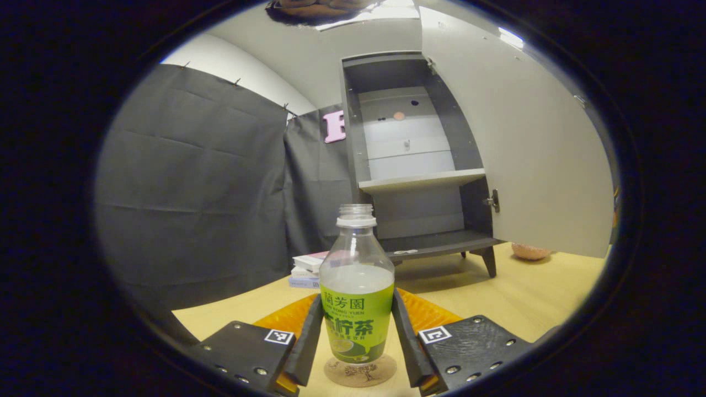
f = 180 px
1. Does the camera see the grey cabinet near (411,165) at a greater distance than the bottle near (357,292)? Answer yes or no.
Yes
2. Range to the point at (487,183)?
Somewhere near 38.1 cm.
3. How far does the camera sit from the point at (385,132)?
Roughly 76.7 cm.
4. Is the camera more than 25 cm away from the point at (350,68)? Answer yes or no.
Yes
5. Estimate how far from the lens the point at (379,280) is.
Estimated at 11.0 cm.
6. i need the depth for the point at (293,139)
I'd say 142.6 cm.
